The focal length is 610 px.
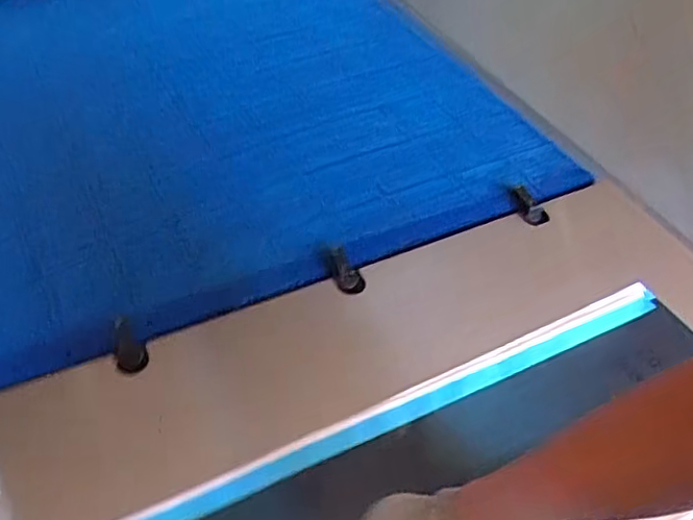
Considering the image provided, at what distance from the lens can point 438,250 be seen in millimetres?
901

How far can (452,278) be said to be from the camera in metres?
0.933

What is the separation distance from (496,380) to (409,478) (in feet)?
0.502

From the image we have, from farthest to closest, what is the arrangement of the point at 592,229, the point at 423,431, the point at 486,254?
the point at 592,229
the point at 486,254
the point at 423,431

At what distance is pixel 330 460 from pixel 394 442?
0.074 metres

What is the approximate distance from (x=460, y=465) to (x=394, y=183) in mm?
463

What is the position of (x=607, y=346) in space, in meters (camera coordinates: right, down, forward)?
(0.324, 0.108, 0.788)

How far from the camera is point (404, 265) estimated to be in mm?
885

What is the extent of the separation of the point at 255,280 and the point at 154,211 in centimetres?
20.4

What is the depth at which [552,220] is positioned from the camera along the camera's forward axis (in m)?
0.987

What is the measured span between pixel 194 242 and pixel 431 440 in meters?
0.489

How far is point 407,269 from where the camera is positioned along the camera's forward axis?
89.1cm

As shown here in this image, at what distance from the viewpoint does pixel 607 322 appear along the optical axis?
31.66 inches

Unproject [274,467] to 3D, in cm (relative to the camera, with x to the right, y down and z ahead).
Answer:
(-7.5, 21.7, 63.3)

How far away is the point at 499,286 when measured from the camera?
97.5 cm

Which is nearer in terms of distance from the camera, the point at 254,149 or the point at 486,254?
the point at 486,254

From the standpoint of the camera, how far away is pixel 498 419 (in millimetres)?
702

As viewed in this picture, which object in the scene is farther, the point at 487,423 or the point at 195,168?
the point at 195,168

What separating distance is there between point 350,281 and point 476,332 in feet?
0.903

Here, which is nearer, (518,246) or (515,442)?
(515,442)

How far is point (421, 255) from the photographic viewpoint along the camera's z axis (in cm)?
89.1

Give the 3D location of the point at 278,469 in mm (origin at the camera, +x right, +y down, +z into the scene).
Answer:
(-71, 219, 632)

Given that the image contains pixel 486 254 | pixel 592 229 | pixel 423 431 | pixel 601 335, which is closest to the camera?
pixel 423 431
